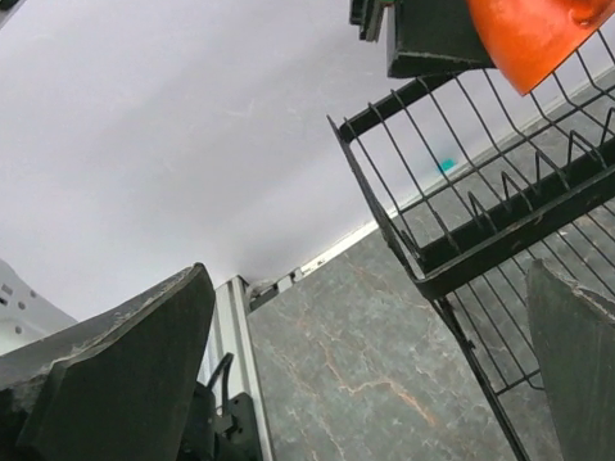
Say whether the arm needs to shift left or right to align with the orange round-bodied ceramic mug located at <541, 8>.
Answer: Right!
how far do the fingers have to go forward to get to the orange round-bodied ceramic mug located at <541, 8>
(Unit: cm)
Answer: Roughly 13.3 cm ahead of the tips.
